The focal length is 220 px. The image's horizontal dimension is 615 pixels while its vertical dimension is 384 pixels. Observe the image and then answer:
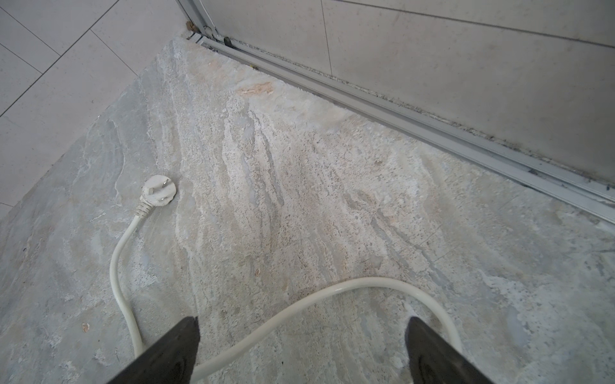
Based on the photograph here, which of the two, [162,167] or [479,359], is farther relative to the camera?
[162,167]

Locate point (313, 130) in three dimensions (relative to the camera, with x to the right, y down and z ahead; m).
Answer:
(0.018, -0.075, 0.229)

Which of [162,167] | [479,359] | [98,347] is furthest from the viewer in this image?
[162,167]

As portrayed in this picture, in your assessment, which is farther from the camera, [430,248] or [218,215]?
[218,215]

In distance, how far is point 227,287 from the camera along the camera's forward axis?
0.645 feet

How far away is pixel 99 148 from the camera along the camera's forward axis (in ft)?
1.130

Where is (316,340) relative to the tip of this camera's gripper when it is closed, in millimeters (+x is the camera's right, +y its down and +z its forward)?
(17, 43, 66)

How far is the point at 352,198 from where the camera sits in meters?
0.190

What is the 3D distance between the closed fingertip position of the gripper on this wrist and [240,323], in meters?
0.107

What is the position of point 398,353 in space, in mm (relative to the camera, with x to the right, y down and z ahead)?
(68, 91, 143)

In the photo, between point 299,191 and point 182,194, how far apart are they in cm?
14.5

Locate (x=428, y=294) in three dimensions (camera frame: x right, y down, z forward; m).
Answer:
(0.091, 0.057, 0.149)

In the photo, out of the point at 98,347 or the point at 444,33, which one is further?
the point at 98,347

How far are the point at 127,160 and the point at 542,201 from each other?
446 millimetres

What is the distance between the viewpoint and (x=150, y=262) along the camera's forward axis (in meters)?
0.233

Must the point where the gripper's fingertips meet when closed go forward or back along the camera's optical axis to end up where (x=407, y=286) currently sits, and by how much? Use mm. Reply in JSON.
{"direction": "forward", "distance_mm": 56}

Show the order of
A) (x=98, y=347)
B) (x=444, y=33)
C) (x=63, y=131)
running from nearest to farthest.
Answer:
1. (x=444, y=33)
2. (x=98, y=347)
3. (x=63, y=131)

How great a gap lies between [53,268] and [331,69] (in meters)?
0.443

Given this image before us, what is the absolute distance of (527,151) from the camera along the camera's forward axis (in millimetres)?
201

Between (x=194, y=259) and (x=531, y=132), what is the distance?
32.7 cm

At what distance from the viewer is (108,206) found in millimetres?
288

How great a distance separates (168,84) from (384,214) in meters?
0.379

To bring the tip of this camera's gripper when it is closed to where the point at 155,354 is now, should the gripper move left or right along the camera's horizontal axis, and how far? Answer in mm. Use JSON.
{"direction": "left", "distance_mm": 45}

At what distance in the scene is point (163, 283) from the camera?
21.9cm

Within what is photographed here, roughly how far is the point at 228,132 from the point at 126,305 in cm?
20.4

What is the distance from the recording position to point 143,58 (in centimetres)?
40.8

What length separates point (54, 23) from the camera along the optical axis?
322 mm
